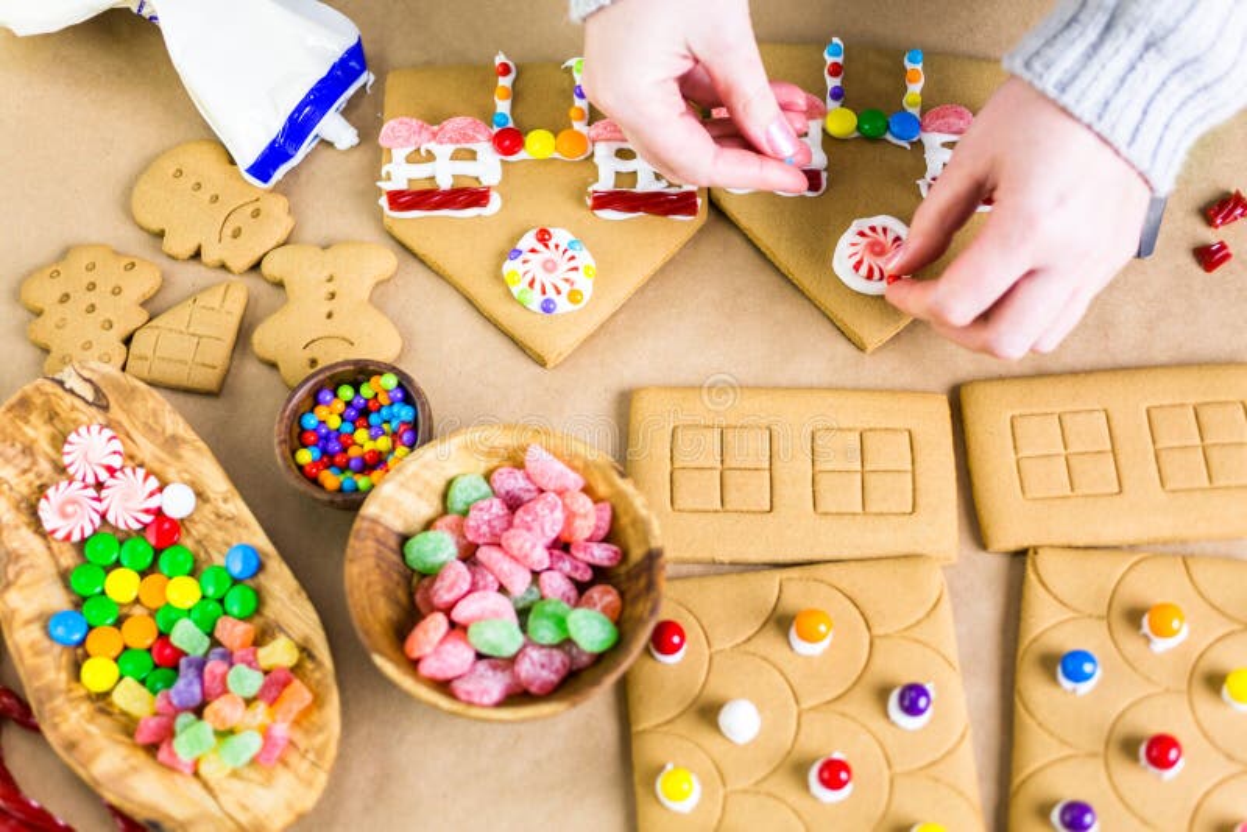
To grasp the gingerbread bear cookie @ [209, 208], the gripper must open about 49 mm.
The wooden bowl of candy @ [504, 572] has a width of 112 mm.
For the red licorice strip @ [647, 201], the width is 9 mm.
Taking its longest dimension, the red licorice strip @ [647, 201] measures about 47 mm.
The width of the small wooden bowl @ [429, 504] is 112 mm.
